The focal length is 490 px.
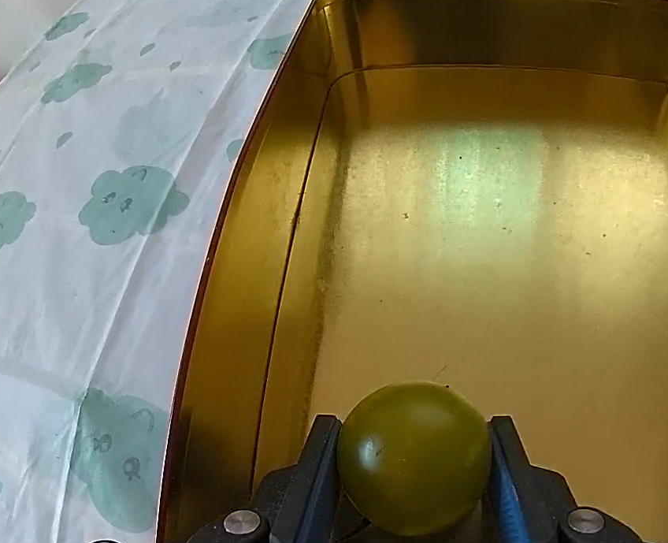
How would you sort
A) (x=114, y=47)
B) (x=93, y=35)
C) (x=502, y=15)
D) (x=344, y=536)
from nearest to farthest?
(x=344, y=536) → (x=502, y=15) → (x=114, y=47) → (x=93, y=35)

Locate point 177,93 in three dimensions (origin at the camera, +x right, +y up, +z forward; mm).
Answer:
(-89, 98, 246)

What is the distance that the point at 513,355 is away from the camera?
13.5 cm

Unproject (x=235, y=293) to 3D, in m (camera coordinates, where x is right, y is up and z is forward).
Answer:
(-0.026, -0.006, 0.126)

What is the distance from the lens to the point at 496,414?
127mm

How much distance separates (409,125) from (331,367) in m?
0.105

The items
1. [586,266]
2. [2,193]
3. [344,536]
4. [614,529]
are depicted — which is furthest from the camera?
[2,193]

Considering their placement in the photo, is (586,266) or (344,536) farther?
(586,266)

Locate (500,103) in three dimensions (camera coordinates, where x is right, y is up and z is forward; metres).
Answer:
(0.069, 0.073, 0.190)

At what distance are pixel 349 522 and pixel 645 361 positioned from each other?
0.101 m

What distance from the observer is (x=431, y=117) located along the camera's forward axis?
0.192 m

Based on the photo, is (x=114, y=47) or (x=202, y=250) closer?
(x=202, y=250)

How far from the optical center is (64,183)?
0.232m

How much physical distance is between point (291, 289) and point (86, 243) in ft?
0.357

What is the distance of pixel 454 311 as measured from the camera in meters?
0.147

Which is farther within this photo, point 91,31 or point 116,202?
point 91,31

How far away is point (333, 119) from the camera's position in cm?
20.1

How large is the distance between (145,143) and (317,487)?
199 mm

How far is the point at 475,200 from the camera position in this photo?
0.166 meters

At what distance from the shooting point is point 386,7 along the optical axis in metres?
0.183

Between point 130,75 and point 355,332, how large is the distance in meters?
0.237

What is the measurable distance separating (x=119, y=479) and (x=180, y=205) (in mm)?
111

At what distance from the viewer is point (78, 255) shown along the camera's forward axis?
0.199 metres
